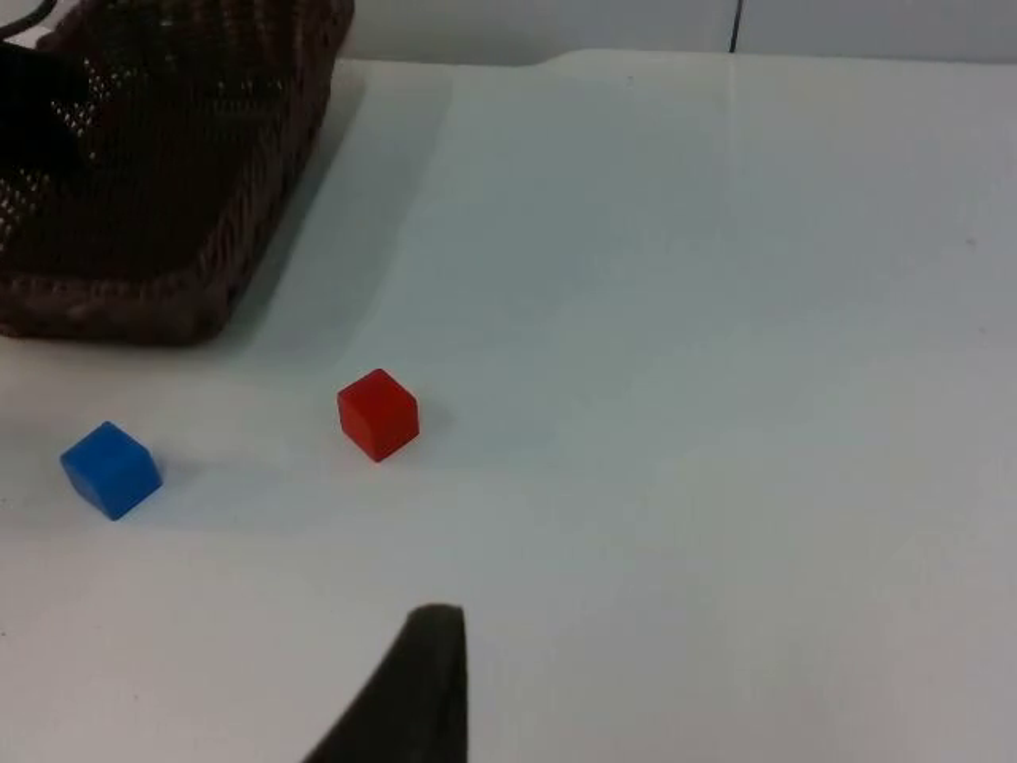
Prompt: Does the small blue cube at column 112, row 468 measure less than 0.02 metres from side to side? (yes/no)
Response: no

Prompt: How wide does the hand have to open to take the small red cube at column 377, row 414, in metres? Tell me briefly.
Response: 0.043 metres

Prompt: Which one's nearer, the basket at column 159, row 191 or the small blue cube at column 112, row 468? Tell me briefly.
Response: Looks like the small blue cube.

